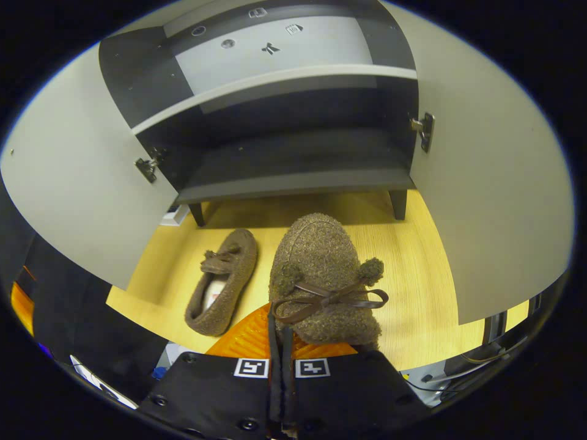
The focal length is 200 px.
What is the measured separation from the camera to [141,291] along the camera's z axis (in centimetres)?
35.9

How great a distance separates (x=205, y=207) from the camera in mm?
505

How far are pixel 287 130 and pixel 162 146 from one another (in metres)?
0.317

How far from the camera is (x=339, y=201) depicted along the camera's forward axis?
17.36 inches

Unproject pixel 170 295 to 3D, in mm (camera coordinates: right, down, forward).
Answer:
(-272, 192, 343)

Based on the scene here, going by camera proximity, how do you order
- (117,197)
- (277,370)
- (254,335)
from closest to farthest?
(277,370), (254,335), (117,197)

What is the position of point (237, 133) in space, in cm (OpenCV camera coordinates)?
(-16.2, -29.4, 51.3)

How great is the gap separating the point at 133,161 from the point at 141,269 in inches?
13.75

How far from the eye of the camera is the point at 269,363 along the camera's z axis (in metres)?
0.061

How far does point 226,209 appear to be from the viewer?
0.484 metres

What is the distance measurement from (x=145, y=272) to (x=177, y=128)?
0.431 meters

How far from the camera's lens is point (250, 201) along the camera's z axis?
488 millimetres

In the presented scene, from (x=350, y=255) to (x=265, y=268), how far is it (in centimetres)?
24.8

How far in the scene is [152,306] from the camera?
12.90 inches

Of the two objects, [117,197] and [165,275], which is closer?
[117,197]

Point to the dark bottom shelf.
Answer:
(291, 158)

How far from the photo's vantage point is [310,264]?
13.1 centimetres

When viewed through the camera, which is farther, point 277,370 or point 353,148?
point 353,148
